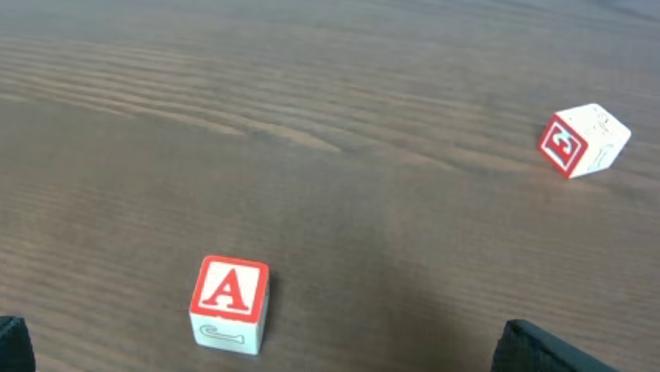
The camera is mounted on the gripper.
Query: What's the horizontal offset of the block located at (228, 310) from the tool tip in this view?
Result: Left 12 mm
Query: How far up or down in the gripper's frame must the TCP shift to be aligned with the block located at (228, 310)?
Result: Down 76 mm
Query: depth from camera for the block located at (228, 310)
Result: Around 213 mm
